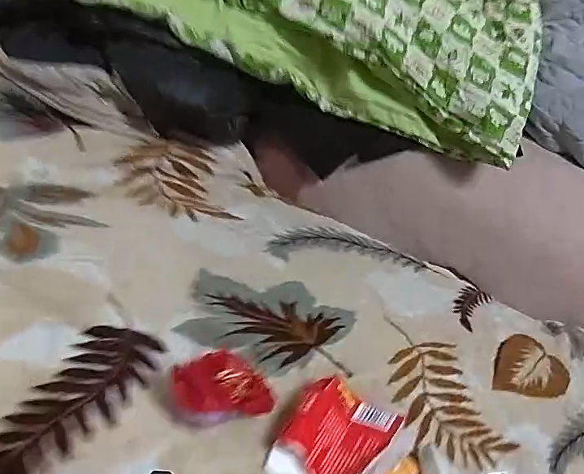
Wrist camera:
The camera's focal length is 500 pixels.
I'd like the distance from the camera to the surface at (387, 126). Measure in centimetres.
~60.3 centimetres
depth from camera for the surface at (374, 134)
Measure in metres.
~0.620 metres
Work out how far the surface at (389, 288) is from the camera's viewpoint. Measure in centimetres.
~55.1 centimetres
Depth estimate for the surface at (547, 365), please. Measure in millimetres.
~570 millimetres
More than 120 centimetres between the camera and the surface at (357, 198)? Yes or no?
no
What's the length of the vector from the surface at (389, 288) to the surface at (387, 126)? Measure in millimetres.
~204 millimetres
